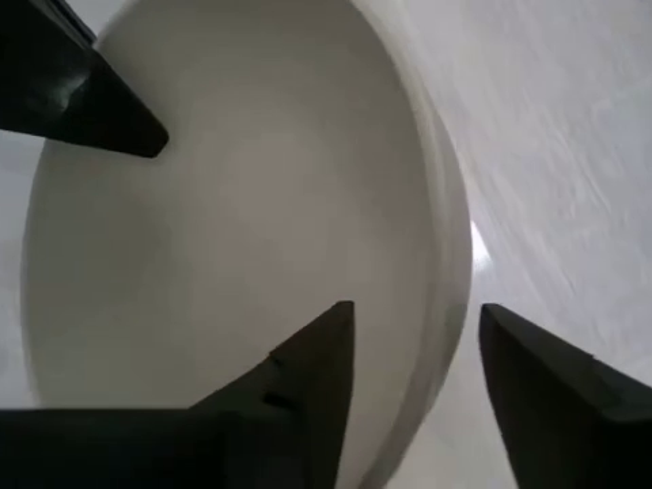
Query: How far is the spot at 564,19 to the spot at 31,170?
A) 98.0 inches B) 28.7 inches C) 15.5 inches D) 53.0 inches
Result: C) 15.5 inches
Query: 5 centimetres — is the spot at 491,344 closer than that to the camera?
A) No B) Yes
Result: A) No
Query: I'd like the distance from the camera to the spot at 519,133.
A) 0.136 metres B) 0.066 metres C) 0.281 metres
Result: C) 0.281 metres
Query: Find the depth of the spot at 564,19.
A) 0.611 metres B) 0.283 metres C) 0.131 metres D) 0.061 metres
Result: B) 0.283 metres
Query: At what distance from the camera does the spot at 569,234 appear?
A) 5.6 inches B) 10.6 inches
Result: B) 10.6 inches
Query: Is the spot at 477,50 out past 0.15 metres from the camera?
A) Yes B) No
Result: A) Yes
